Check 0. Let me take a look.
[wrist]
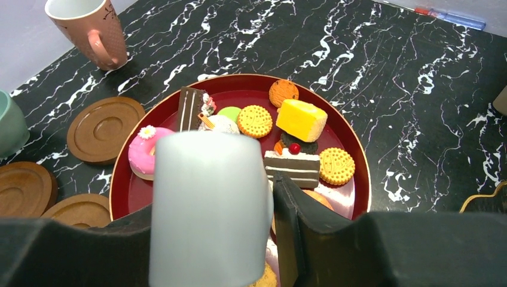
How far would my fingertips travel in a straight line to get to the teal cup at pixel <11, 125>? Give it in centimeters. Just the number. 34.5
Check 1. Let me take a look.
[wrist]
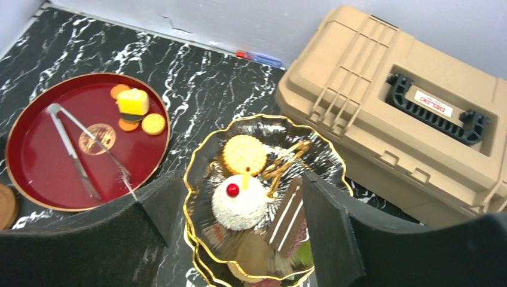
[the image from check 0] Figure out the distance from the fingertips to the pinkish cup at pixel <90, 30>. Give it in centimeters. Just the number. 34.6
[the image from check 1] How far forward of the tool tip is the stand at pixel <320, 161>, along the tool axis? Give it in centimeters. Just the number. 8.3
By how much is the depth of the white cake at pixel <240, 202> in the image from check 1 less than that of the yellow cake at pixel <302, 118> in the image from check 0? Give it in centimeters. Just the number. 6.8
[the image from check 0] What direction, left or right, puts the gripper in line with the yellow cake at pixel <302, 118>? right
